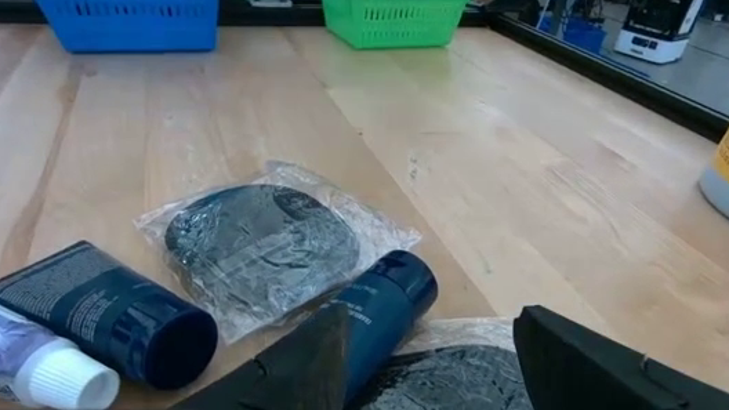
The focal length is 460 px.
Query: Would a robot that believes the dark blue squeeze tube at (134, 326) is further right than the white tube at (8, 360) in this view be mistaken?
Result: No
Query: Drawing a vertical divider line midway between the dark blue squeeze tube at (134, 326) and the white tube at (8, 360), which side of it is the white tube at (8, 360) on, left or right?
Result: Left
